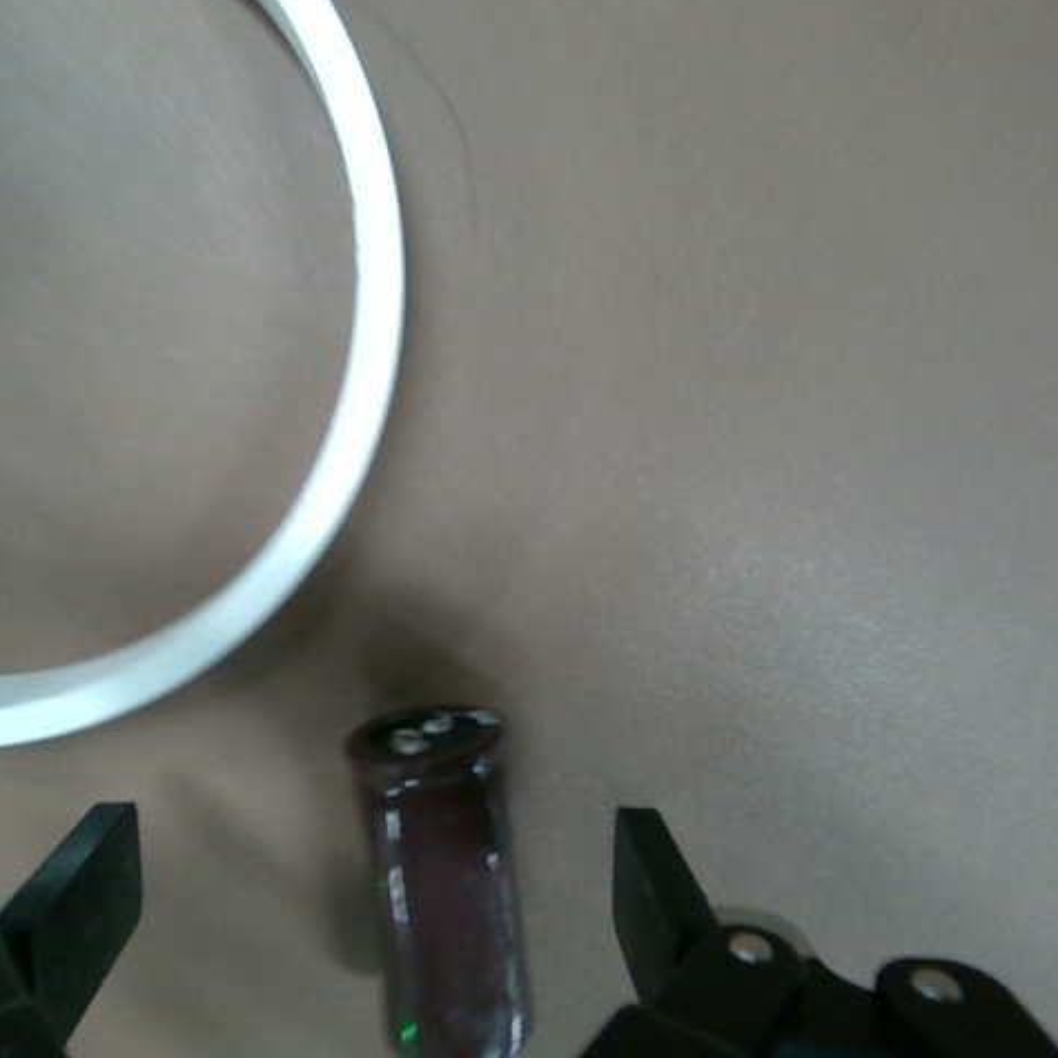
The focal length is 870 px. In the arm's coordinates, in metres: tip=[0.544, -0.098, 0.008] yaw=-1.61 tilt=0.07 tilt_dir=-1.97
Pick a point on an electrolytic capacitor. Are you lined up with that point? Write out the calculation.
Electrolytic capacitor: at (444, 880)
Going straight down, the gripper lands at: (376, 859)
Gap right in the picture ≈ 0.013 m
Gap up in the picture ≈ -0.001 m
Picture right, in the arm's axes = (cos(yaw), sin(yaw)) = (cos(-1.61), sin(-1.61)) = (-0.039, -0.999)
Picture up, in the arm's axes = (-sin(yaw), cos(yaw)) = (0.999, -0.039)
Move = gap right × picture right + gap up × picture up = 0.013 × (-0.039, -0.999) + (-0.001) × (0.999, -0.039) = (-0.002, -0.013) m
New position = tip + move = (0.544, -0.098) + (-0.002, -0.013) = (0.542, -0.111) m
Length of the move = √((-0.002)² + (-0.013)²) = 0.013 m
Lined up (within 0.02 m)? 0.013 < 0.02, so yes
